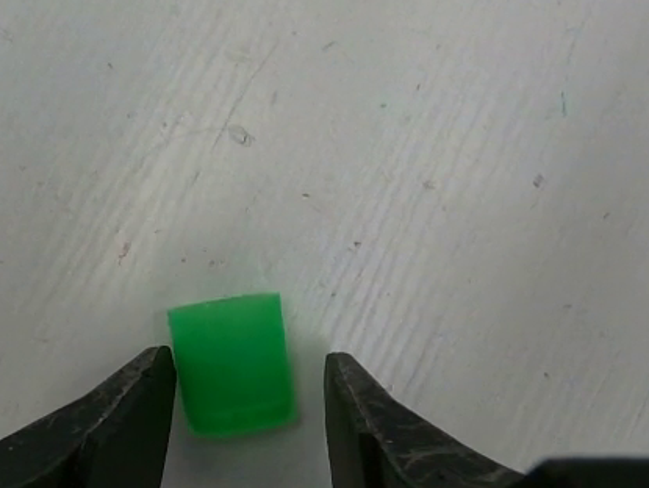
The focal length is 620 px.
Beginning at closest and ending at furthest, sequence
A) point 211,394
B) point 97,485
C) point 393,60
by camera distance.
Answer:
point 97,485
point 211,394
point 393,60

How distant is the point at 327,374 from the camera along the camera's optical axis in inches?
5.66

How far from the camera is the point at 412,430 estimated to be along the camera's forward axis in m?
0.094

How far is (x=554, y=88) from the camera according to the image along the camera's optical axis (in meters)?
0.168

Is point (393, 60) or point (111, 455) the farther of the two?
point (393, 60)

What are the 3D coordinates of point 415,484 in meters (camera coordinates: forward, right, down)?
(0.067, 0.010, 0.027)

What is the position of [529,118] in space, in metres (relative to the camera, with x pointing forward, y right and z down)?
(0.167, 0.053, -0.032)

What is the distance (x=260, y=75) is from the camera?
6.03 inches

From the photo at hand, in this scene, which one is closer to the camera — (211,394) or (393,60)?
(211,394)

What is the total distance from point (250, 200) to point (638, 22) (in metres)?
0.113

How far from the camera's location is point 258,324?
0.140 meters

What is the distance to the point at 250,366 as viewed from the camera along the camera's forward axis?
13.9 cm

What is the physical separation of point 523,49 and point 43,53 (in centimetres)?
11.9

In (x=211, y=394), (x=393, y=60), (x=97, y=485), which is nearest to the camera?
(x=97, y=485)

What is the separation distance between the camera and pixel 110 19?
14.7 centimetres

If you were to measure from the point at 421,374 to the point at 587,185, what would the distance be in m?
0.066

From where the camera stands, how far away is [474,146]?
0.536 ft

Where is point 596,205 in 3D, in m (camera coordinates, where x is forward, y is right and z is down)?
(0.170, 0.071, -0.010)

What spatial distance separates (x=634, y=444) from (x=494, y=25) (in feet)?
0.387

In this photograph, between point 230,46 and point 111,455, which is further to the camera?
point 230,46

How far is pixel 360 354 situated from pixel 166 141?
71 mm

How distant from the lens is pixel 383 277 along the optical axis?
0.158m
